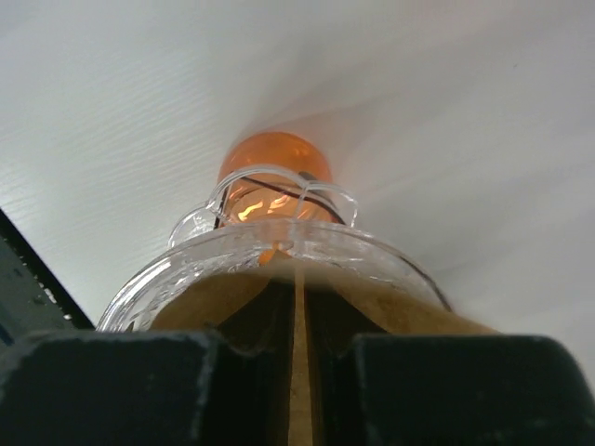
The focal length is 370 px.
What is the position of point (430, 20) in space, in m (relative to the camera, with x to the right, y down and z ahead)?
(0.092, -0.146, 0.257)

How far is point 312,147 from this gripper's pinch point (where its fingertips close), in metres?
0.15

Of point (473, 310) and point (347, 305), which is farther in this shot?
point (473, 310)

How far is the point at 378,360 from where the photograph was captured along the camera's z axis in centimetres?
3.3

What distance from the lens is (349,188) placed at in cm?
29.8

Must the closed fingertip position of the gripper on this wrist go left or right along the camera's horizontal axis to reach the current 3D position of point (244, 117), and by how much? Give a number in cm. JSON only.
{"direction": "left", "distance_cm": 4.1}

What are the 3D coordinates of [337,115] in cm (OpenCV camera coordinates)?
(2.7, -8.3, 27.6)

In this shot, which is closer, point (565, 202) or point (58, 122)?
point (58, 122)

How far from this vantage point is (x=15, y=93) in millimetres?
250

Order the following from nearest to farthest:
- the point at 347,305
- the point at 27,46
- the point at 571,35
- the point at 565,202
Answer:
the point at 347,305
the point at 27,46
the point at 571,35
the point at 565,202

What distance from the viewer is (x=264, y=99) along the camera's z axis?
26.6 cm

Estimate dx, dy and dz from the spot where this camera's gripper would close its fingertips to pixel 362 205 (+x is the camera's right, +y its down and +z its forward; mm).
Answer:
(52, -33, 156)

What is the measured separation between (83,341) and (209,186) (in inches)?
10.30

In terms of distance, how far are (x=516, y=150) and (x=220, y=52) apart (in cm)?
24.7

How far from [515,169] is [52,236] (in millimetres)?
387

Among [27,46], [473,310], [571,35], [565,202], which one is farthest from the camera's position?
[473,310]

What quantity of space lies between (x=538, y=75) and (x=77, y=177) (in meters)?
0.36

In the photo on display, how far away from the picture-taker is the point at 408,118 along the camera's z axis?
0.28 m

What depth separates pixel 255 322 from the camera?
0.273 feet

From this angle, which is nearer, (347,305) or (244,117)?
(347,305)

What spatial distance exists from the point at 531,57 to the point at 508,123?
4.9 centimetres

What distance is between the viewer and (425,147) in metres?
0.29

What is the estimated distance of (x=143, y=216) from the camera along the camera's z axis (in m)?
0.29

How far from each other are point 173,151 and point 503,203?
28.0 centimetres

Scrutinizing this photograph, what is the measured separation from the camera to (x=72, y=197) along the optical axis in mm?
280

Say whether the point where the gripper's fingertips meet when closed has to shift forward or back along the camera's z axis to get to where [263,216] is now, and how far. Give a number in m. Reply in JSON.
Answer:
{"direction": "forward", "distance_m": 0.119}

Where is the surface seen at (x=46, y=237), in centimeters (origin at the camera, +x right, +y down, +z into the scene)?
(-20.6, 1.0, 29.1)
